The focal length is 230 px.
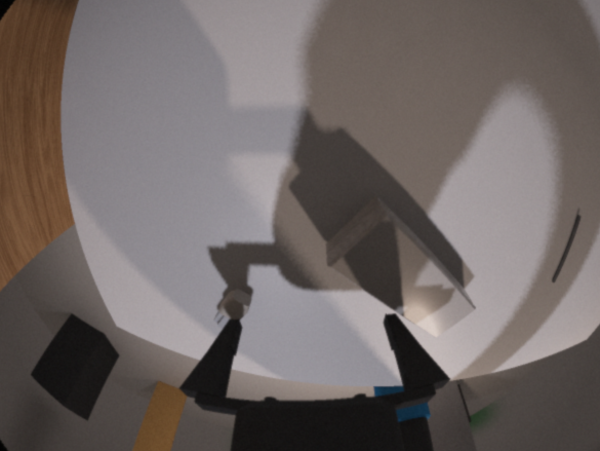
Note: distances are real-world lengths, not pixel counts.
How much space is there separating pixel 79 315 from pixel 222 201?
2.845 m

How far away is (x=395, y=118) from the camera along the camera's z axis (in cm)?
8.5

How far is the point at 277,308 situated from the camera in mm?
142

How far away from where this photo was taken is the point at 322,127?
0.296 ft

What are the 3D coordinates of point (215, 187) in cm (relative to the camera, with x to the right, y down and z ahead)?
(-4.0, -1.8, 10.6)

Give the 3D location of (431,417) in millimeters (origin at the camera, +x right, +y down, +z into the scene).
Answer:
(877, 1301, 1003)

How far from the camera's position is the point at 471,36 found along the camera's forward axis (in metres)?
0.060

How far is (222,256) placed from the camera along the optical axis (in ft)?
0.410

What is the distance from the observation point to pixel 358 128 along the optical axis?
0.292 feet

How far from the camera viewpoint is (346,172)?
9.8 cm

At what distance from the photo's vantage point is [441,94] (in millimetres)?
77

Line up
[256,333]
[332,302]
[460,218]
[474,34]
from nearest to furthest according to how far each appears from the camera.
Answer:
[474,34] < [460,218] < [332,302] < [256,333]

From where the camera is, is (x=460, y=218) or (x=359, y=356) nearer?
(x=460, y=218)

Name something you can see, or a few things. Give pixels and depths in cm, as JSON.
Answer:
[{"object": "block", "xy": [398, 269], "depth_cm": 9.8}, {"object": "plug", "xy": [233, 307], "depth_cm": 12.8}]

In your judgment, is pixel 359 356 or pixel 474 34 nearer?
pixel 474 34

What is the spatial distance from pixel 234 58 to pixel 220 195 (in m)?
0.064

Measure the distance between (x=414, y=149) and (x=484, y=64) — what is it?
0.061m

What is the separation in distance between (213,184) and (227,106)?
1.47 inches
